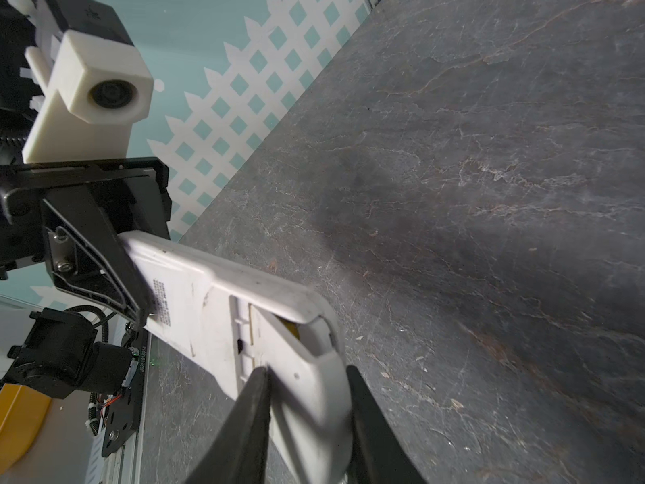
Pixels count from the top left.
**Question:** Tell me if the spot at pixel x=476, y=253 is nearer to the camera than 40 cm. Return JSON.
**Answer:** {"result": true}

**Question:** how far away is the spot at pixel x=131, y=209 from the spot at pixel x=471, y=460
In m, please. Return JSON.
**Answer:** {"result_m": 0.241}

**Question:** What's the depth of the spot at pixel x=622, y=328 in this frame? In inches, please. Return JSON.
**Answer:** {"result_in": 5.8}

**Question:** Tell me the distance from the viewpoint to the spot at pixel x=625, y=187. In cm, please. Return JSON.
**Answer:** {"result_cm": 17.3}

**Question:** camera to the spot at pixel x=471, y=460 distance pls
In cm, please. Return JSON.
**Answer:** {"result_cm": 15.8}

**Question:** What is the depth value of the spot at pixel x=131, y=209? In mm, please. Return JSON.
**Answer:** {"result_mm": 165}

